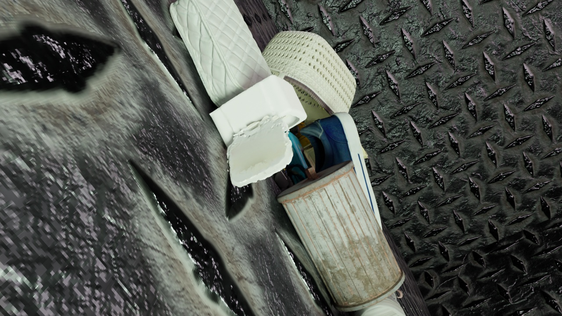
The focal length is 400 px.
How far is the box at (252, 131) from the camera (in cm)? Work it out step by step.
Edge pixels: (226, 156), (306, 114)
Physical span ≈ 11.6 cm
Span in the image = √((306 − 226)² + (156 − 114)²) = 90 px
Distance = focal length × physical span / span in the image = 400 × 11.6 / 90 = 51.6 cm
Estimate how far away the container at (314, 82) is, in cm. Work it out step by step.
Edge pixels: (284, 31), (339, 112)
Physical span ≈ 21.1 cm
Span in the image = √((339 − 284)² + (112 − 31)²) = 98 px
Distance = focal length × physical span / span in the image = 400 × 21.1 / 98 = 86.1 cm
